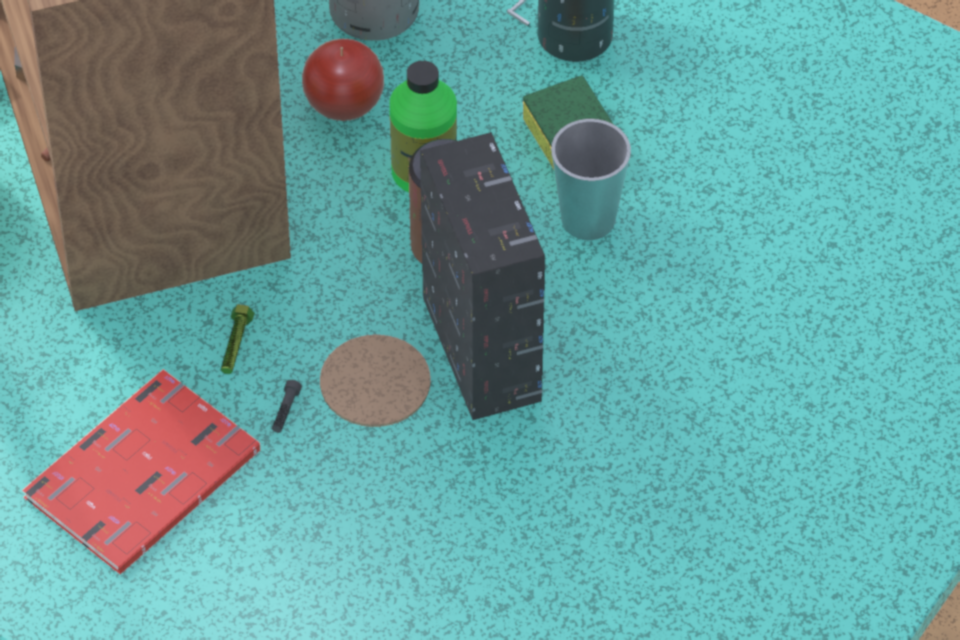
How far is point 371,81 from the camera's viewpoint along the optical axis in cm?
359.5

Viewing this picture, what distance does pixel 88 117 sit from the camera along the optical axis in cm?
329.4

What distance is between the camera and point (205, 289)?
11.543 ft

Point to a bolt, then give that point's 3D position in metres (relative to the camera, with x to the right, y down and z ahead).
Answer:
(286, 404), at (-0.175, 0.076, 3.426)

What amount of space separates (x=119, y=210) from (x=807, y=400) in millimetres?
645

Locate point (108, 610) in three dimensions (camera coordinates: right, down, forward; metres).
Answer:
(-0.324, 0.253, 3.310)

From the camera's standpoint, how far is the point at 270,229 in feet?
11.470

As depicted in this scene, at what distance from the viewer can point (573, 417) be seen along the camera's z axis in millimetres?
3432

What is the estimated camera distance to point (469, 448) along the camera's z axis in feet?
11.195

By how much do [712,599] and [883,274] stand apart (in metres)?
0.396

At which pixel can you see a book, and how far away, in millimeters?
[141,471], 3383 millimeters

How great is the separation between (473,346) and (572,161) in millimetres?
277

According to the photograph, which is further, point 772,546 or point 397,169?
point 397,169

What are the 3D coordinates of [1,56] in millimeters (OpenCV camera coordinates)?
(-463, -255, 3671)

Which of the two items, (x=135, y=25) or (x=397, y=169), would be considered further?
(x=397, y=169)

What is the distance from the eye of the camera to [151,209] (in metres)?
3.420

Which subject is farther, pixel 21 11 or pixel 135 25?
pixel 21 11

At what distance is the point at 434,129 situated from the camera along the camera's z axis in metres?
3.508

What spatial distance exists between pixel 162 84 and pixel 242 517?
393mm
